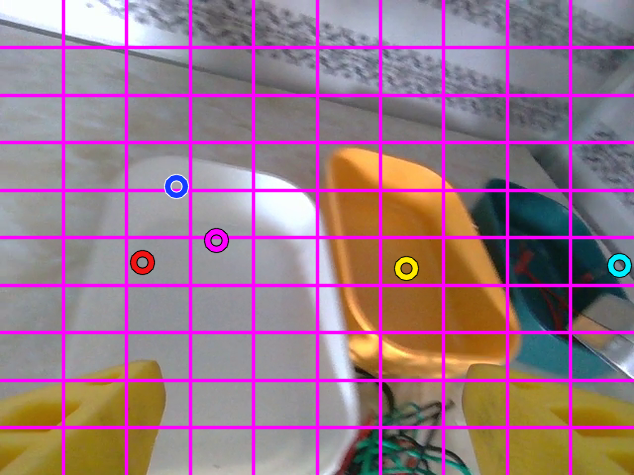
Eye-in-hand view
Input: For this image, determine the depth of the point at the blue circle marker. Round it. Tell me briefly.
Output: 33 cm from the camera.
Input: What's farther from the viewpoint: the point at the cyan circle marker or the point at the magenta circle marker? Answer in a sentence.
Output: It would be the point at the cyan circle marker.
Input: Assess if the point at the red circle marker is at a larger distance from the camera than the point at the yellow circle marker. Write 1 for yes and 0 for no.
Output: 0
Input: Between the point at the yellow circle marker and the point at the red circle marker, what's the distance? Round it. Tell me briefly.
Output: About 27 cm.
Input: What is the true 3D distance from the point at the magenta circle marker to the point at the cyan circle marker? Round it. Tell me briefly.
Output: Just about 63 cm.
